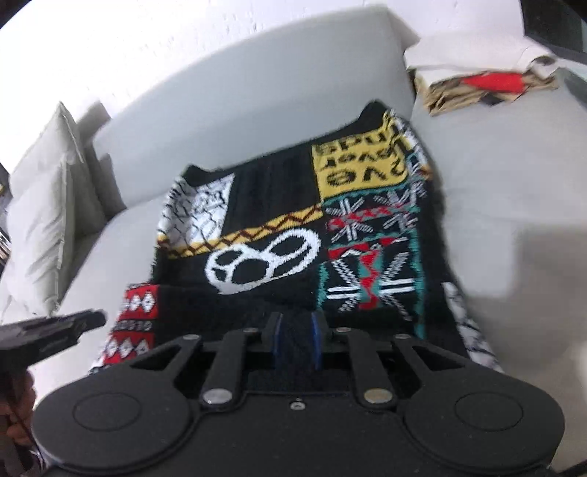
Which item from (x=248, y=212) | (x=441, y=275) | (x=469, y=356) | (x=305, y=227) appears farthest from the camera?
(x=248, y=212)

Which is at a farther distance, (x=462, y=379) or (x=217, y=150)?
(x=217, y=150)

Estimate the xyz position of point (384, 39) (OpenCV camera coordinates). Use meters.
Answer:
(0.143, -0.367, 0.350)

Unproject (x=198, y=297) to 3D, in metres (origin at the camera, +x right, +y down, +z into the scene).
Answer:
(-0.101, 0.043, 0.256)

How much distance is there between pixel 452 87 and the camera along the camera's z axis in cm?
29.1

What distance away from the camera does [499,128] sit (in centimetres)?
24.4

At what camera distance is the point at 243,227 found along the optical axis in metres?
0.379

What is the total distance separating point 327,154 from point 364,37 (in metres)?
0.237

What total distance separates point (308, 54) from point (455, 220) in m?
0.383

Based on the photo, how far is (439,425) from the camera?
0.044m

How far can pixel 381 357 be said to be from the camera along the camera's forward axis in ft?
0.270

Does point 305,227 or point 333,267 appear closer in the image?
point 333,267

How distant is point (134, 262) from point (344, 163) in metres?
0.411

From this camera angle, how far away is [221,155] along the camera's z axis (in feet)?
1.776

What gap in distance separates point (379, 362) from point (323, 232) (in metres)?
0.249

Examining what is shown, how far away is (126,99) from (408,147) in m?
0.789

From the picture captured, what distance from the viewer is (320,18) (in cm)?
36.0

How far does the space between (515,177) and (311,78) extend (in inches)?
14.75

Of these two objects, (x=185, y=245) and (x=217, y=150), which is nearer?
(x=185, y=245)

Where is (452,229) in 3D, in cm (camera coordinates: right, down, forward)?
(15.1, -2.4, 24.4)

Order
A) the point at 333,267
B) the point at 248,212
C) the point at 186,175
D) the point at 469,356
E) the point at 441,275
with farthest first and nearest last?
the point at 186,175, the point at 248,212, the point at 333,267, the point at 441,275, the point at 469,356

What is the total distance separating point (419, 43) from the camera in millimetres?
326

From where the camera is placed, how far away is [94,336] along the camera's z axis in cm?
36.0
